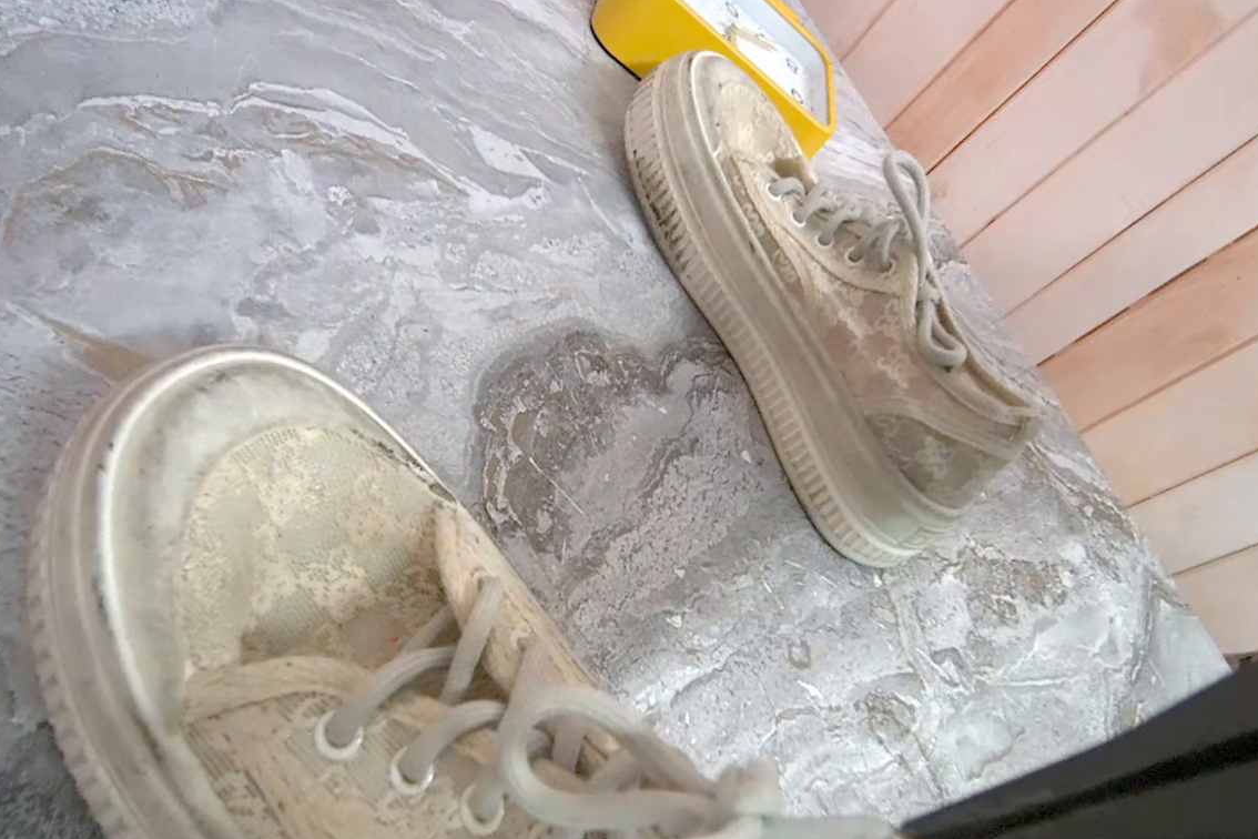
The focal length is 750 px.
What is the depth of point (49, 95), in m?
0.217
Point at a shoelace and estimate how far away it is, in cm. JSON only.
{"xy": [841, 214], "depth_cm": 32.2}
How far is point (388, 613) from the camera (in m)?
0.164
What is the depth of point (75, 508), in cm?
13.7
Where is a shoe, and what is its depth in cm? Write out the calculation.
Pixel: (893, 413)
Endpoints: (704, 52), (961, 516)
Size in the image = √((961 - 704)² + (516 - 52)²) = 530 px
True size ≈ 22.6 cm
Depth = focal length · true size / size in the image = 750 · 22.6 / 530 = 32.0 cm
